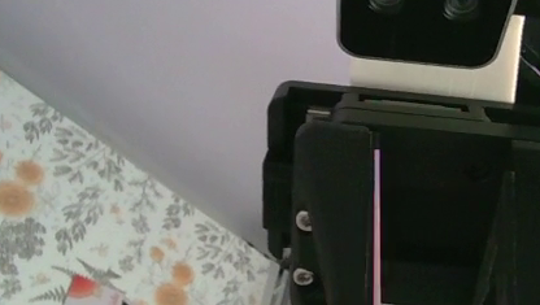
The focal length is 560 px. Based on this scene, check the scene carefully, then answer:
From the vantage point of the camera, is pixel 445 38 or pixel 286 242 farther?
pixel 286 242

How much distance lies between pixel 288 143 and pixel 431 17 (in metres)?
0.06

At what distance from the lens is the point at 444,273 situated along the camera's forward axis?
174mm

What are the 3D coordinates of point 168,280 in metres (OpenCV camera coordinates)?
(-0.113, 0.147, 0.676)

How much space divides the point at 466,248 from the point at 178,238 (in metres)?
0.59

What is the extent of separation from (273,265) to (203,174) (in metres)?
0.16

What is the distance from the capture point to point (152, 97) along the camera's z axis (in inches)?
30.46

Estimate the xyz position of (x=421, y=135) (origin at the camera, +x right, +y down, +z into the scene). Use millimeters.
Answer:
(42, -5, 152)

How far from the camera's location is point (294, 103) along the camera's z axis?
0.569 ft

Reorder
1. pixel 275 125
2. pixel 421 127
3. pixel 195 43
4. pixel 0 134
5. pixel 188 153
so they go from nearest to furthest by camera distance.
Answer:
pixel 421 127 < pixel 275 125 < pixel 0 134 < pixel 195 43 < pixel 188 153

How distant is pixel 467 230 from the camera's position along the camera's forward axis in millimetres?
166

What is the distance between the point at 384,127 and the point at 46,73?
68.8 centimetres

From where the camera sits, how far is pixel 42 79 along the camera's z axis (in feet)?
2.46

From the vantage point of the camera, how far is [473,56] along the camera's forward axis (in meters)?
0.14

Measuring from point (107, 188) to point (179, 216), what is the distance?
0.319 feet

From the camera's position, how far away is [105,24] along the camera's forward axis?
2.398 feet

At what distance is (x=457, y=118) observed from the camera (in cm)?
16.0

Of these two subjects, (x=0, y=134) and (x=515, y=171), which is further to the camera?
(x=0, y=134)

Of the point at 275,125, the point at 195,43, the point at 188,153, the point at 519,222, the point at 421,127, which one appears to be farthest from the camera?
the point at 188,153

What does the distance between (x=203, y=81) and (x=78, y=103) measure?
0.528ft

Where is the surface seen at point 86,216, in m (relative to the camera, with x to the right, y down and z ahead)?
(-0.198, 0.070, 0.664)

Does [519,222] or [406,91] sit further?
[406,91]

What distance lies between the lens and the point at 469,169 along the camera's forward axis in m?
0.15
